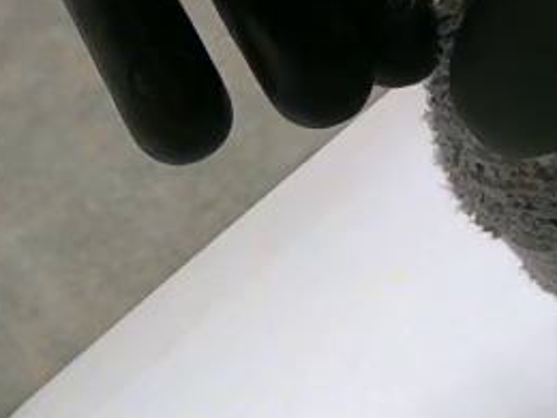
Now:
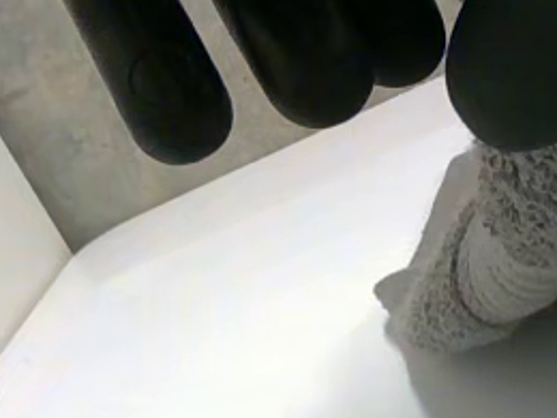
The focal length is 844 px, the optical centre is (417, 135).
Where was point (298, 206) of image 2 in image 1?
[181, 352]
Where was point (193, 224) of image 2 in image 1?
[90, 391]
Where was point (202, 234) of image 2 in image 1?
[101, 401]
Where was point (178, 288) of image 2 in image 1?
out of view
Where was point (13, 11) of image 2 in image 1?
out of view
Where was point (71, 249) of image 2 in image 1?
out of view
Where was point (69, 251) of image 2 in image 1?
out of view
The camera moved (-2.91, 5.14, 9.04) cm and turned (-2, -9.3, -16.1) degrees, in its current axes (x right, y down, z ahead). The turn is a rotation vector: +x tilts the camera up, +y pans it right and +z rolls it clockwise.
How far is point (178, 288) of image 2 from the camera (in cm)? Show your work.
In image 1: out of view, so can't triangulate
Depth by eye ≈ 51.3 cm
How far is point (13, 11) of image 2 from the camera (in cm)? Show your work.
In image 1: out of view, so can't triangulate
Depth by eye ≈ 68.2 cm
